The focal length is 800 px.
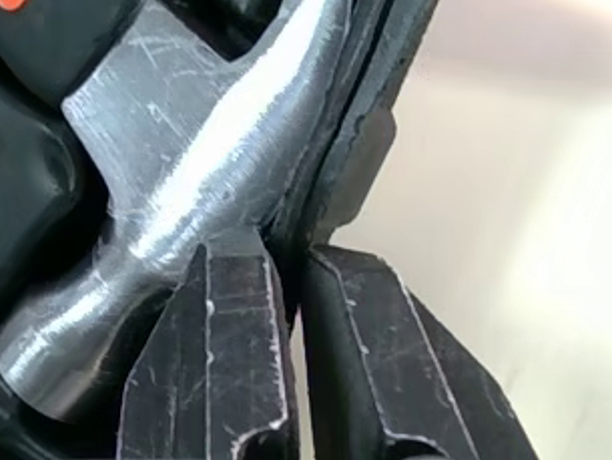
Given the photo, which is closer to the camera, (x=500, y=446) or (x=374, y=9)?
(x=500, y=446)

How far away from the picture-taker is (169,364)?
66 millimetres

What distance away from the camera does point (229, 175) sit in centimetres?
9.6

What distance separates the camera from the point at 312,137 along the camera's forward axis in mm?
95

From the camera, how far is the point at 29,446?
0.11m

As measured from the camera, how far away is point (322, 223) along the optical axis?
0.326 feet

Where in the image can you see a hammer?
(199,141)

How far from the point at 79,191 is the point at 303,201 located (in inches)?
1.19

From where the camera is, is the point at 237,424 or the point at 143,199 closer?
the point at 237,424

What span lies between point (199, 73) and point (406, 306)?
39mm

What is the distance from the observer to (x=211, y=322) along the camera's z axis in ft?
0.23

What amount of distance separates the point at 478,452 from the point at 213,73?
55 millimetres

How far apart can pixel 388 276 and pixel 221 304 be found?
20mm

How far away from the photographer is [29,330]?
107 mm

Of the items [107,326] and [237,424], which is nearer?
[237,424]

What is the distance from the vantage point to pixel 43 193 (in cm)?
10.2

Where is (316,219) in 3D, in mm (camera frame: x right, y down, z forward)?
(1, -1, 97)

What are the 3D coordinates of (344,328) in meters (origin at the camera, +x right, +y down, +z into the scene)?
(0.003, 0.009, 0.073)
